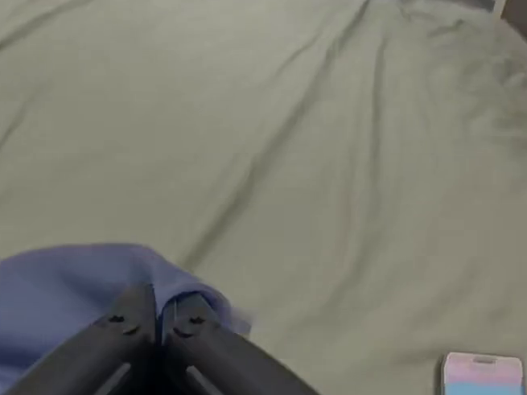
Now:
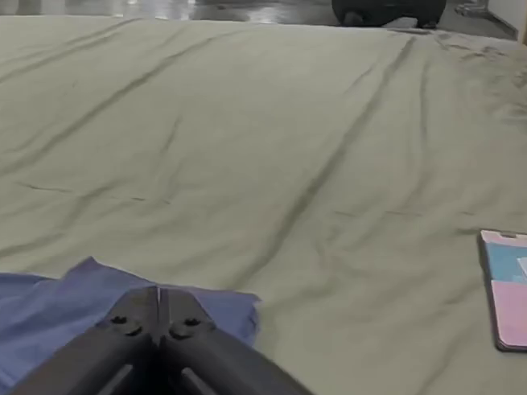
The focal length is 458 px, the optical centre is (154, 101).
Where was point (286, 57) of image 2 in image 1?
[197, 19]
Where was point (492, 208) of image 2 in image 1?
[463, 306]
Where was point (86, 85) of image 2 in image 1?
out of view
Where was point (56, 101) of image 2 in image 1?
out of view
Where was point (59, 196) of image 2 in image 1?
out of view
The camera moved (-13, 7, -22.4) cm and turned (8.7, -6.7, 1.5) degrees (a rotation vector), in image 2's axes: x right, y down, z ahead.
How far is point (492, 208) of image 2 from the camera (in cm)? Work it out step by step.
In image 1: (463, 306)
Lens distortion: too large to triangulate
Depth: about 46.2 cm
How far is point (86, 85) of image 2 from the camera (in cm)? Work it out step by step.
In image 1: out of view, so can't triangulate
Depth: about 83.5 cm
